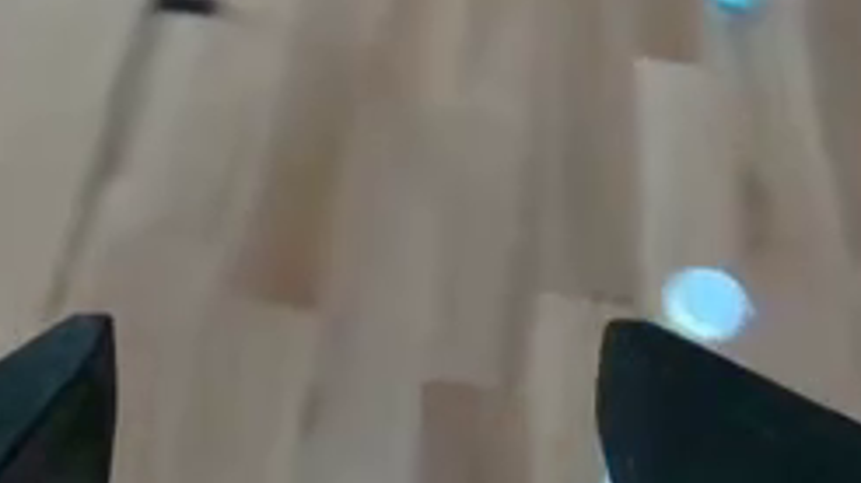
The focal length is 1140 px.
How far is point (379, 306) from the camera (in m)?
0.456
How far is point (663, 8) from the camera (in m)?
0.571
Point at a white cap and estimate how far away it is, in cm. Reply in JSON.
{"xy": [708, 306], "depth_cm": 39.7}
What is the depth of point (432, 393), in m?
0.436
